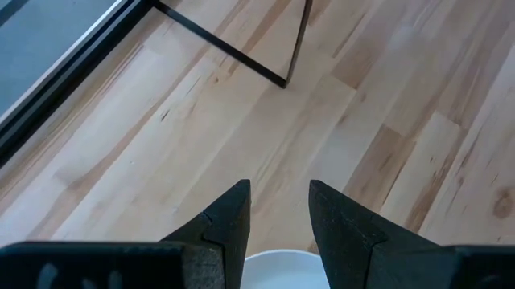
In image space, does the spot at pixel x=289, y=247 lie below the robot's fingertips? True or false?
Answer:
true
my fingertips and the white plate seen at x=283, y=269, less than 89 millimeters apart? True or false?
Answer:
false
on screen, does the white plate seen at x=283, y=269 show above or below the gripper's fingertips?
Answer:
below
